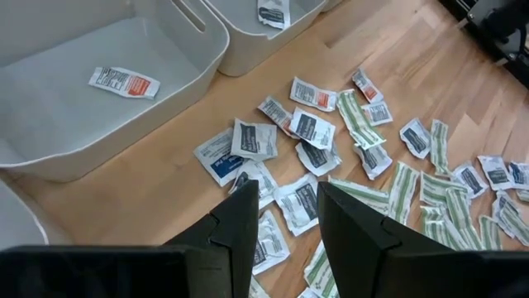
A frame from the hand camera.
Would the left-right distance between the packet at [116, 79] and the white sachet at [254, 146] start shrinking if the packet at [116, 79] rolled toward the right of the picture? Yes.
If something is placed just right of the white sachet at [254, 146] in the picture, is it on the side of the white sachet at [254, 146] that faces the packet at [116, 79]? No.
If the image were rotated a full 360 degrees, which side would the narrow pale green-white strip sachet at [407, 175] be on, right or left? Right.
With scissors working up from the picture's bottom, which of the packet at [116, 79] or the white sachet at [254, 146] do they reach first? The white sachet.
